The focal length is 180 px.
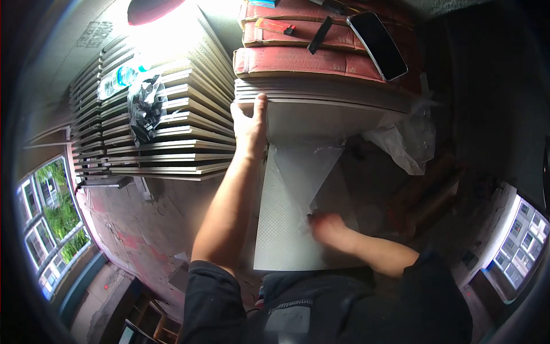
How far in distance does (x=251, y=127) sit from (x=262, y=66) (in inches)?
4.72

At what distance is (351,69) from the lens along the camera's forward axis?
28.6 centimetres

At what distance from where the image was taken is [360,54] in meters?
0.28

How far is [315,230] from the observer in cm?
44.8

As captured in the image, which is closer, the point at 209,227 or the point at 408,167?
the point at 209,227

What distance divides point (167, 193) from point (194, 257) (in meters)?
1.34

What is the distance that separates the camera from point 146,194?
3.781 feet

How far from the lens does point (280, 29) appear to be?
0.25 m

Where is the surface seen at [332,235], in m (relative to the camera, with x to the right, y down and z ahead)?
(0.110, 0.151, 0.413)

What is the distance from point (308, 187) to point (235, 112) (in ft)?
0.99

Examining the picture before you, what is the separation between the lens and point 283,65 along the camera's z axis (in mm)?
282

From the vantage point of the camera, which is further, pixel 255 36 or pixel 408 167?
pixel 408 167

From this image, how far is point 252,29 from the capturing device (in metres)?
0.26

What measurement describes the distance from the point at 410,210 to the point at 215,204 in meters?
1.58

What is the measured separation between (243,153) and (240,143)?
2.9cm

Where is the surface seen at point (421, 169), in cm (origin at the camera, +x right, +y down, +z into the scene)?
(44.0, -1.7, 46.7)

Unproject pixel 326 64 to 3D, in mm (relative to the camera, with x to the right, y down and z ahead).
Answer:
(71, -209, 281)

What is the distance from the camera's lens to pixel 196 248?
261 millimetres

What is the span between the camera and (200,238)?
10.23 inches

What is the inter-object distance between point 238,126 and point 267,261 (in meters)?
0.45
